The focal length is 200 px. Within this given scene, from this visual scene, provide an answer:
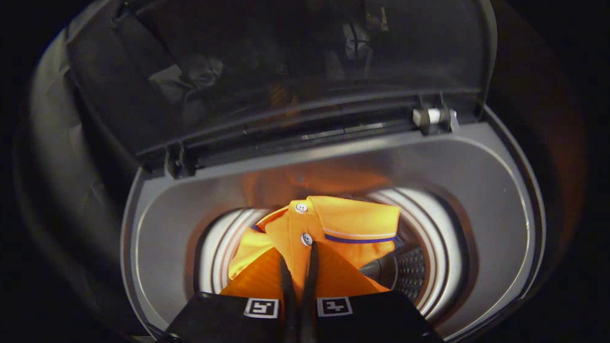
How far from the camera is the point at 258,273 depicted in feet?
0.322

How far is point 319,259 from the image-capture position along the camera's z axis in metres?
0.117

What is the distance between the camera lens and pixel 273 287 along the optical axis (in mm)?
87

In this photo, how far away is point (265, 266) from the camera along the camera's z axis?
0.107m

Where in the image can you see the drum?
(435,225)

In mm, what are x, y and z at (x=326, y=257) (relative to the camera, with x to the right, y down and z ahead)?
(14, 64, 119)

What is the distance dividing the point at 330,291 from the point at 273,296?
2.8 cm

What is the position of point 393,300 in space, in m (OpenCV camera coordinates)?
(0.039, 0.065, 0.063)

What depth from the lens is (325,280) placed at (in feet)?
0.306

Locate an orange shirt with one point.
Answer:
(344, 221)

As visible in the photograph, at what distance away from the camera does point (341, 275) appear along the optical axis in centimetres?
9.7

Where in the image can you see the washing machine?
(472, 183)

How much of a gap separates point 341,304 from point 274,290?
3.7 centimetres

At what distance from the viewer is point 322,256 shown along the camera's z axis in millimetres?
120

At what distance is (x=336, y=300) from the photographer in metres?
0.068
